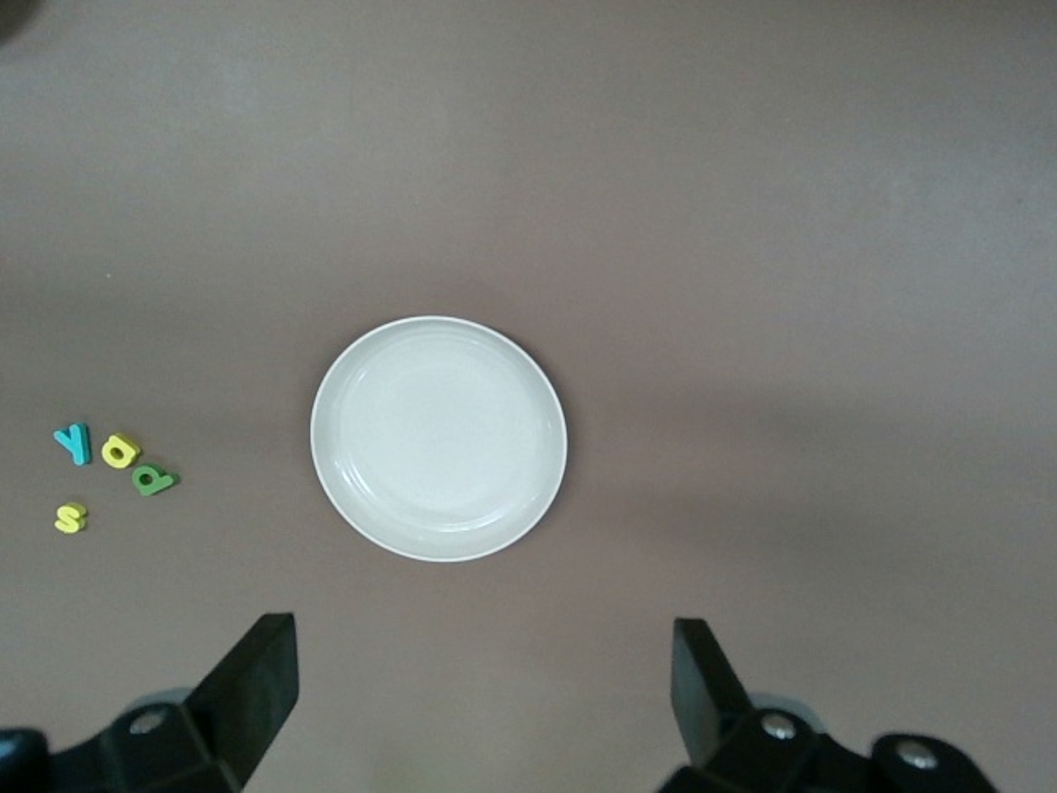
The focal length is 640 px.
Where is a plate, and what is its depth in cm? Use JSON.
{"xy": [438, 422], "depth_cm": 50.9}
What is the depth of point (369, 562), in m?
0.548
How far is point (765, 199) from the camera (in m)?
0.464
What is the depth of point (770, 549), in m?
0.529
